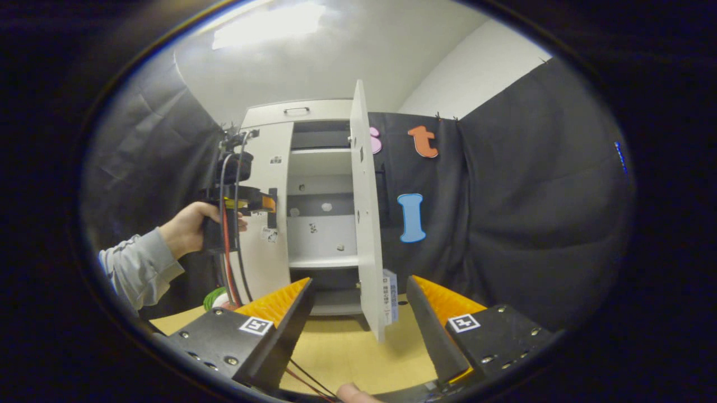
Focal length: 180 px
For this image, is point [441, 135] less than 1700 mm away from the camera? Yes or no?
Yes.
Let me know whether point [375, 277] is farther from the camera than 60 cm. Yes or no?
No.
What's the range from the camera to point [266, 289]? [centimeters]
44 cm.
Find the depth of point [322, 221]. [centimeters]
77 cm.
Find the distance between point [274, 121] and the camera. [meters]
0.56 m.
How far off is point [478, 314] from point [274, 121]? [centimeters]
77 cm.
